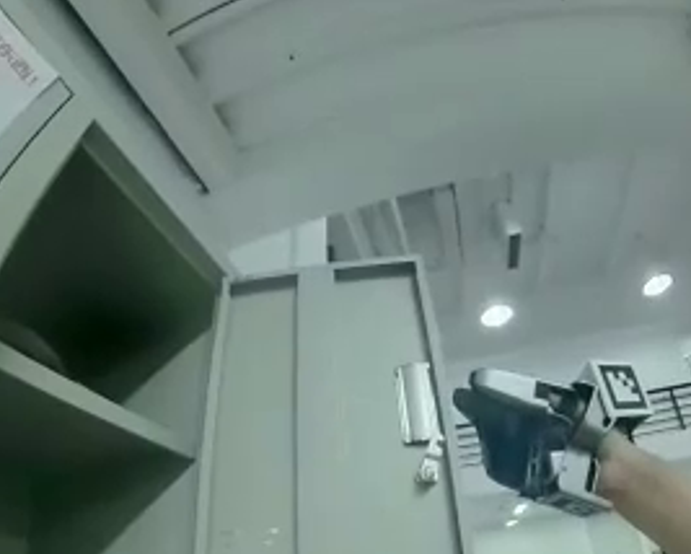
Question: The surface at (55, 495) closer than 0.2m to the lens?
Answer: no

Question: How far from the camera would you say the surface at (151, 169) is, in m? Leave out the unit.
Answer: 0.42

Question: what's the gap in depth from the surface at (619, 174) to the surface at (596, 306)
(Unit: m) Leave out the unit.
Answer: 1.60

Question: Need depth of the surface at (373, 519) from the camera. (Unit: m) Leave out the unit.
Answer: 0.30

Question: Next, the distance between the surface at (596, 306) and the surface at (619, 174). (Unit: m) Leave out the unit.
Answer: 2.56

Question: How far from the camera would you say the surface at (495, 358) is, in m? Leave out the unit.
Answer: 6.77

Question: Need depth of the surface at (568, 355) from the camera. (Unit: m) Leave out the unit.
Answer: 6.36

